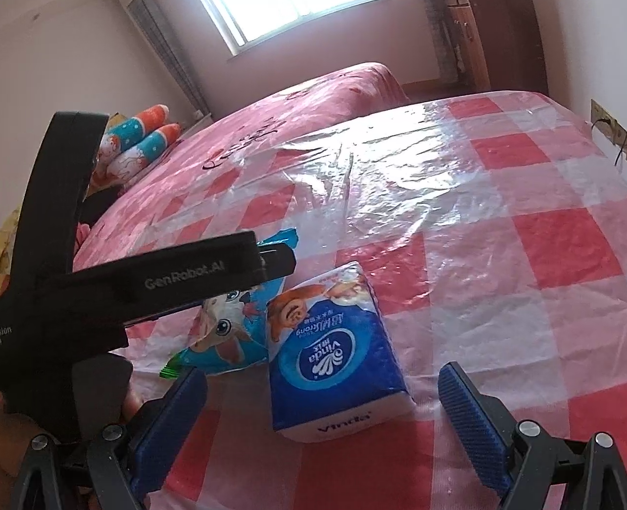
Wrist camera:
what's the real distance the point at column 133, row 199 to the point at column 161, row 185
Answer in millimeters. Number only.
Answer:
321
I need the depth offset of the point at column 161, row 185 relative to the point at column 149, row 269, please. Answer in millimeters. Number only.
Answer:
1049
What's the range from the camera to the point at column 423, row 36 in millimeters? Number only.
Answer:
1756
80 millimetres: is the point at column 468, row 172 farther than that from the camera? Answer yes or no.
Answer:
Yes
